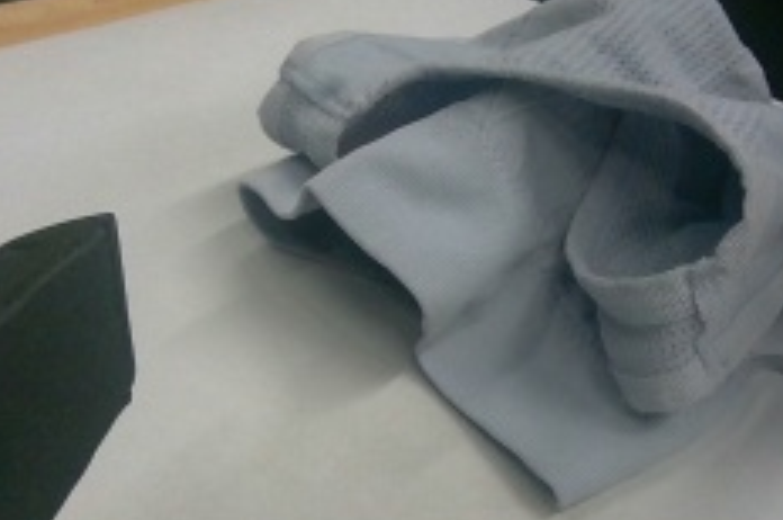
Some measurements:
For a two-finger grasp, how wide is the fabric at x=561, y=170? 7.1 inches
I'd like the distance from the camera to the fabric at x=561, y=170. 9.6 inches
